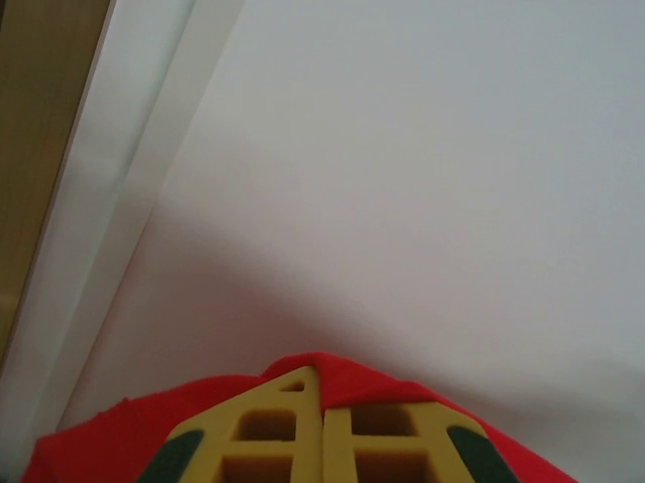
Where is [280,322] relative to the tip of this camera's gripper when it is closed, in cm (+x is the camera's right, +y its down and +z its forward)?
(-3.6, 4.4, 27.2)

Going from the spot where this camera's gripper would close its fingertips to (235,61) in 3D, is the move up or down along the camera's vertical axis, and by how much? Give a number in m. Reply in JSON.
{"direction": "up", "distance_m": 0.148}

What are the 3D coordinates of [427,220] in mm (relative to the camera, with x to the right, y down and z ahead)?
(90, -15, 324)

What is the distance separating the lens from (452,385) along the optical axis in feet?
1.444

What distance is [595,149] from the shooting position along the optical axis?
1.003ft

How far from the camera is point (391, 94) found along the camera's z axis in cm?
27.0

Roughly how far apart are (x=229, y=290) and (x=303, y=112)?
6.48 inches

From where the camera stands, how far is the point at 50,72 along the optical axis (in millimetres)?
235

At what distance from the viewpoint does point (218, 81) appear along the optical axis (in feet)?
0.839

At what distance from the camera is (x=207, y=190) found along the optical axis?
29.4 centimetres

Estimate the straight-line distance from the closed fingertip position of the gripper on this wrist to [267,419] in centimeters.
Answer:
2.4

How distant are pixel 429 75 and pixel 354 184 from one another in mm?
92

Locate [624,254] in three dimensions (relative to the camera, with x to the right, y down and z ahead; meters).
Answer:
(0.288, 0.014, 0.365)

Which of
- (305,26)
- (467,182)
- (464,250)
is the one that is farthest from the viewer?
(464,250)

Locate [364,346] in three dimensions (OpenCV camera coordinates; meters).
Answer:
(0.046, 0.108, 0.392)

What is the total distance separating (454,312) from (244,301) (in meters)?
0.201

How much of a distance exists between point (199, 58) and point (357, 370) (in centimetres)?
22.7

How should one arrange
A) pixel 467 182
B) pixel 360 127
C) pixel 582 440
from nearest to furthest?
pixel 360 127 → pixel 467 182 → pixel 582 440

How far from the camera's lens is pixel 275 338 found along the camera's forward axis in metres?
0.376

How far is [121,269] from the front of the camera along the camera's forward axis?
1.049ft

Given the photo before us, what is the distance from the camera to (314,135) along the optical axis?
28.0cm

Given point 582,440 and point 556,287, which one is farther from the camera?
point 582,440

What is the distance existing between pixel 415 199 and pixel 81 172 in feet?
0.810

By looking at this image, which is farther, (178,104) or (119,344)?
(119,344)

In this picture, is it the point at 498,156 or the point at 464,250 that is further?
the point at 464,250

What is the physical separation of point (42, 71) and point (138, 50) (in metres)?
0.059

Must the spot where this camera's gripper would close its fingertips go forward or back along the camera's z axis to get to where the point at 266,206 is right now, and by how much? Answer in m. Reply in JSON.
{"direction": "forward", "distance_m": 0.211}
